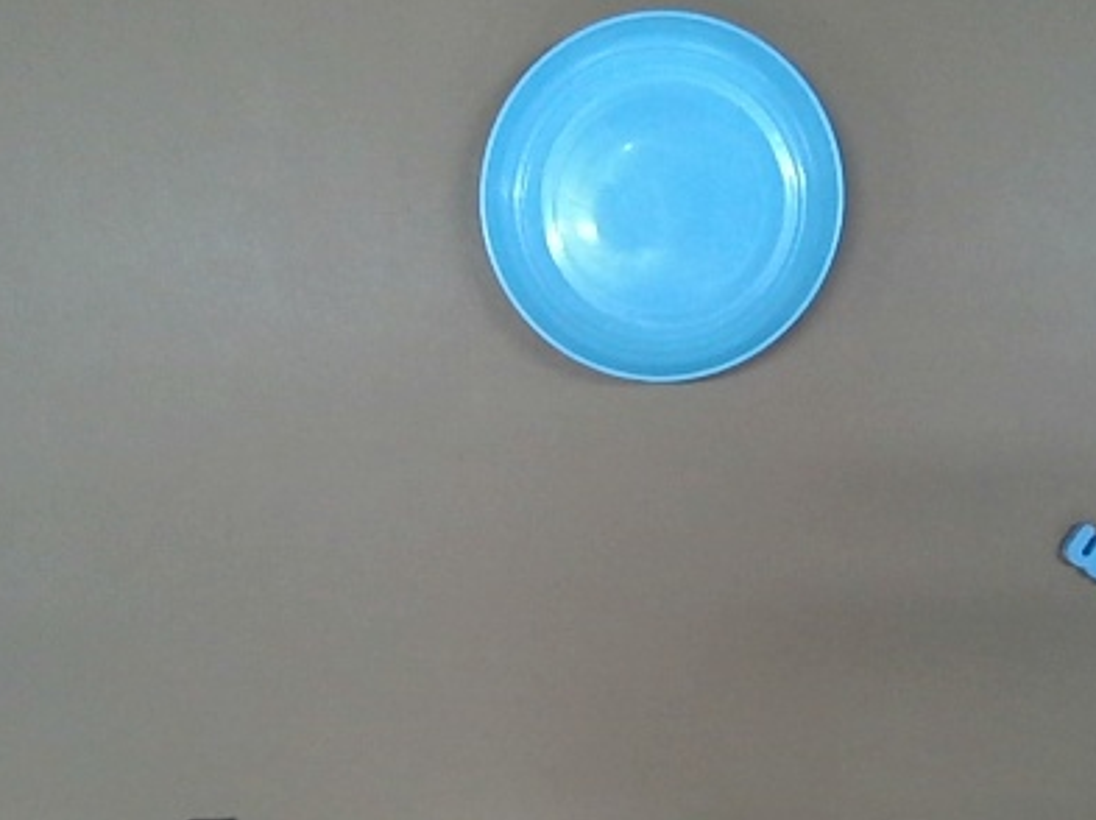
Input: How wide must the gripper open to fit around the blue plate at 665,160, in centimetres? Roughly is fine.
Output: 20 centimetres or so.
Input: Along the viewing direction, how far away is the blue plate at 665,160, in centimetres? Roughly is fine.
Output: Approximately 61 centimetres.
